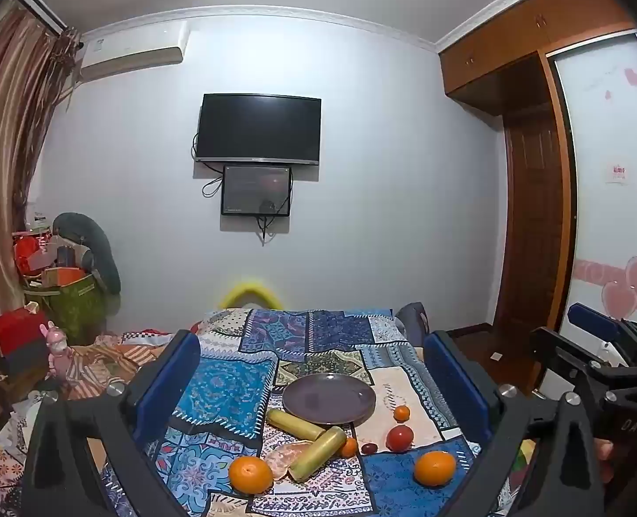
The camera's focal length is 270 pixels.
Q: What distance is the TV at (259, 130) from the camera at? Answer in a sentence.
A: The depth of the TV at (259, 130) is 1.4 meters.
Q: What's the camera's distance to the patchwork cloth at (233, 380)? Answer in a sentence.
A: From the lens, the patchwork cloth at (233, 380) is about 0.5 meters away.
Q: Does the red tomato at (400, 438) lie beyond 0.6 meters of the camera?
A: No
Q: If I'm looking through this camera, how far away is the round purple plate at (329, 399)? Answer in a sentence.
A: The estimated depth of the round purple plate at (329, 399) from the camera is 0.5 meters.
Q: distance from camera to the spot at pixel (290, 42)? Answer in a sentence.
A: The distance between the lens and the spot at pixel (290, 42) is 1.4 meters.
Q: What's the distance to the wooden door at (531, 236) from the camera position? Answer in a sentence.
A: In camera coordinates, the wooden door at (531, 236) has a depth of 1.7 meters.
